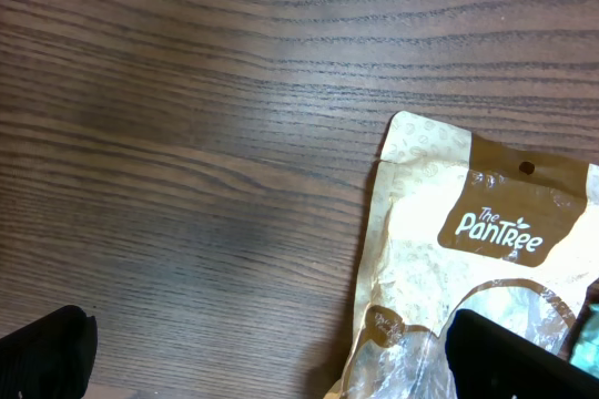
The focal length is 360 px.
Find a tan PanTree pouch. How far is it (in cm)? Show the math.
Position in the image: (490, 242)
Edges: (363, 254), (581, 304)
Size in pixels = sqrt((581 - 363)^2 + (304 - 254)^2) = 224 px
Physical size: about 13.4 cm
Distance from the camera = focal length * physical size / size in pixels = 360 * 13.4 / 224 = 21.5 cm
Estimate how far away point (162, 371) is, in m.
0.23
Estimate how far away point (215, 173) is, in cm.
19.3
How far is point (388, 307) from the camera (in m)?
0.19
